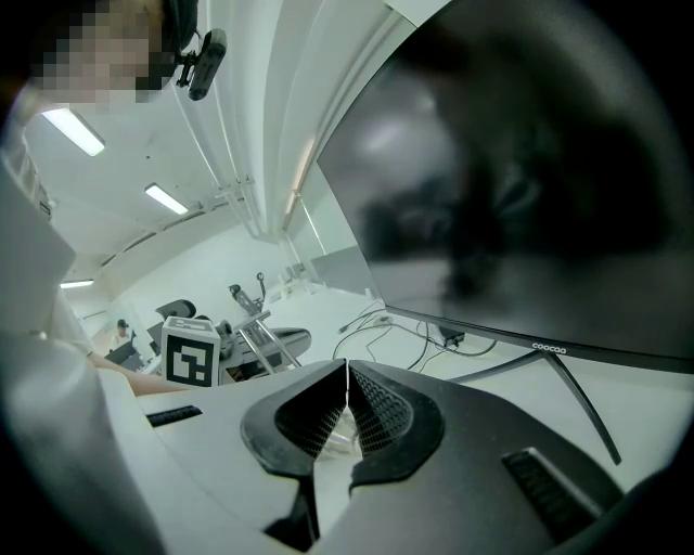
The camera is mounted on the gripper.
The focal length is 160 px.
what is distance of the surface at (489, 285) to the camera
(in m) Maybe 0.151 m.
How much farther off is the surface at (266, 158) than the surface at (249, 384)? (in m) 1.081 m, approximately.
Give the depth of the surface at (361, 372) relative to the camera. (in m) Roughly 0.088 m.
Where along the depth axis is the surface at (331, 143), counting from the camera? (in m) Approximately 0.228 m.
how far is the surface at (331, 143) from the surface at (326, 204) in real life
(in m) 1.131 m
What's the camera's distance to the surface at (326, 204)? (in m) The depth is 1.277 m.
